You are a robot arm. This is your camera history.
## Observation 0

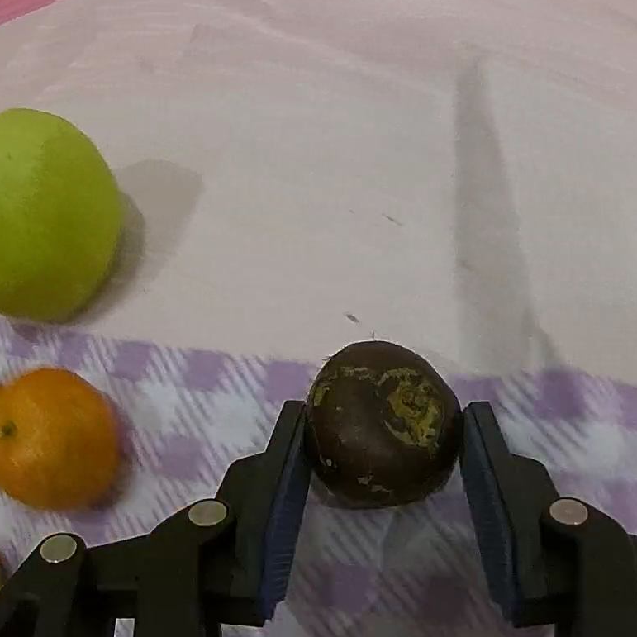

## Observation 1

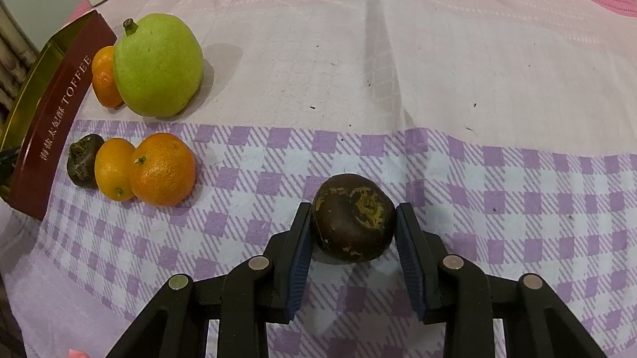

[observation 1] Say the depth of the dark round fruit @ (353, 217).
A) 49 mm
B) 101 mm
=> B)
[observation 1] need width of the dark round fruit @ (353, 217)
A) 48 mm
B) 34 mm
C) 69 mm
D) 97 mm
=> B)
